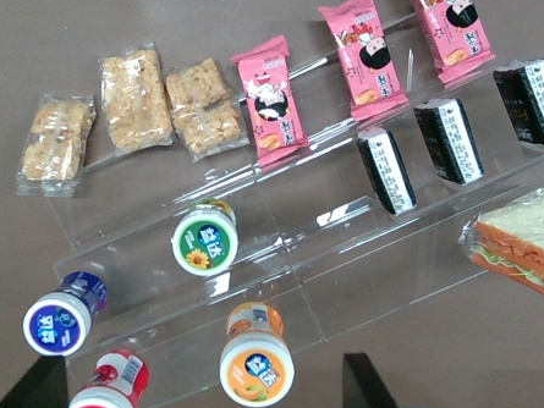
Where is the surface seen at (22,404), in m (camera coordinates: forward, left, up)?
(0.108, 0.059, -0.048)

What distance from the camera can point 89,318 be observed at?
420mm

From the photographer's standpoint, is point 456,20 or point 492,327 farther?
point 492,327

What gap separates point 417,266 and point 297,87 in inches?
10.28

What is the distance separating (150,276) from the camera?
570 millimetres

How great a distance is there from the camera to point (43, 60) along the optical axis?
0.521m

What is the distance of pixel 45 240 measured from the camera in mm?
556

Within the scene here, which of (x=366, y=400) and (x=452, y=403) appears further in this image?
(x=452, y=403)

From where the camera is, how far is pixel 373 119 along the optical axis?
48.8cm

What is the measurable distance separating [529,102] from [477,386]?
1.251 feet

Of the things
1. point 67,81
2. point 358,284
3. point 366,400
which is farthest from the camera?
point 358,284

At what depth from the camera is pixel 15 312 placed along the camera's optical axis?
0.570 meters

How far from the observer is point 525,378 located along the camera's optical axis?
62.1 cm

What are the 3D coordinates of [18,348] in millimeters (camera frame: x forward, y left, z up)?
(578, 323, -185)

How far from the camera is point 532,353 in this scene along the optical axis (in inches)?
24.23

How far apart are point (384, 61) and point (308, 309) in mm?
302

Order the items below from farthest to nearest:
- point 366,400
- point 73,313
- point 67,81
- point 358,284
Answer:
point 358,284 → point 67,81 → point 73,313 → point 366,400

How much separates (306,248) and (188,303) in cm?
15.9

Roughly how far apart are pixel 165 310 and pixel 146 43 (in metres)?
0.321

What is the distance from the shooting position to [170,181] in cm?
55.2

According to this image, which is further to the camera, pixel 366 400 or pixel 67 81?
pixel 67 81

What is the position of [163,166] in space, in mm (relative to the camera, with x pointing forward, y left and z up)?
(548, 129, 44)

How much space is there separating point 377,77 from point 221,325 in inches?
13.48
